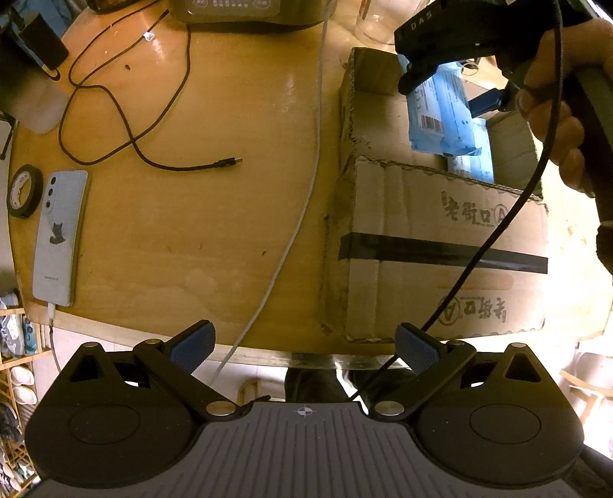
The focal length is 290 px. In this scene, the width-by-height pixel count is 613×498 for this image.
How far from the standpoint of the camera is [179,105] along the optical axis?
0.874 feet

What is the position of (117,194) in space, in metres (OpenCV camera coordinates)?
(-0.199, -0.068, 0.253)

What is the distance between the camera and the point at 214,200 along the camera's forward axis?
0.263 m

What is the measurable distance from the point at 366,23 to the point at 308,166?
0.217 m

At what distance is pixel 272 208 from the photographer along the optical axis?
0.269 m

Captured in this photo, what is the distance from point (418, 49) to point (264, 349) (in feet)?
0.915

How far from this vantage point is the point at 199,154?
265 mm

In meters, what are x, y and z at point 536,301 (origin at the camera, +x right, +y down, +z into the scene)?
(0.225, 0.042, 0.205)

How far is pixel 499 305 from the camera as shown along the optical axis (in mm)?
199

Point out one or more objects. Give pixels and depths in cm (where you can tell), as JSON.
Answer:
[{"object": "white cable", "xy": [310, 190]}, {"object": "tape roll", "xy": [23, 192]}, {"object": "black cable", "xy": [127, 126]}, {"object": "phone", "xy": [59, 237], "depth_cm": 23.1}]

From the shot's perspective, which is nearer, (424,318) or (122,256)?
(424,318)

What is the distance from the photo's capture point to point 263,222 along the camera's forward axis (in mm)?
267

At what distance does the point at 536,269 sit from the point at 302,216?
0.239 meters

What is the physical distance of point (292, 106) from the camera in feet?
0.917

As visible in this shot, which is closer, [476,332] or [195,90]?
[476,332]

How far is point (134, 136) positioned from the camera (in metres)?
0.258

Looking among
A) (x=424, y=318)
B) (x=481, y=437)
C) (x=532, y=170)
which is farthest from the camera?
(x=532, y=170)

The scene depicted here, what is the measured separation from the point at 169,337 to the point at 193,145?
7.69 inches
